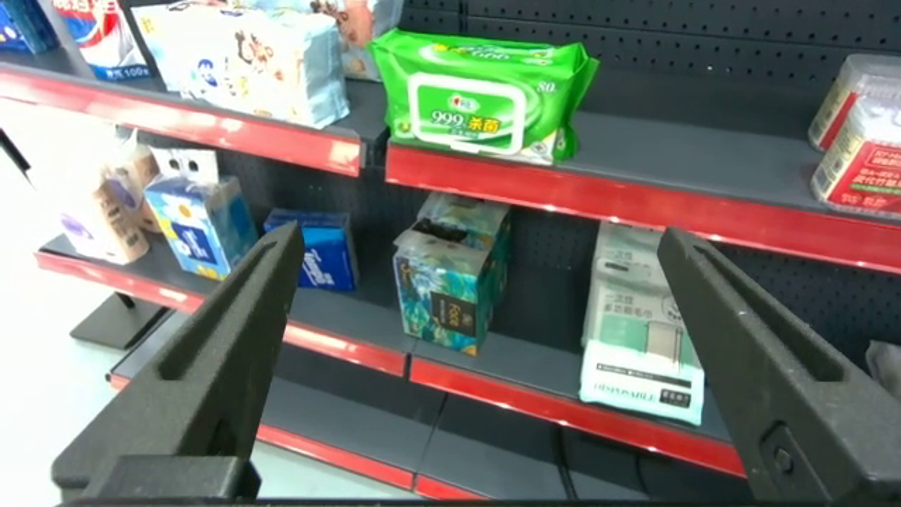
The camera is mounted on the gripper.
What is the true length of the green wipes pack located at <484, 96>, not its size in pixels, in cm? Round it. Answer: 18
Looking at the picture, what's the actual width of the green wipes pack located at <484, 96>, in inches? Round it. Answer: 4
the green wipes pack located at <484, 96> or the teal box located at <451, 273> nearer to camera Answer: green wipes pack
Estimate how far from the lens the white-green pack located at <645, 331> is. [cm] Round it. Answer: 70
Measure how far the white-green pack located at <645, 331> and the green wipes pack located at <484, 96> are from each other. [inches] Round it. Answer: 18
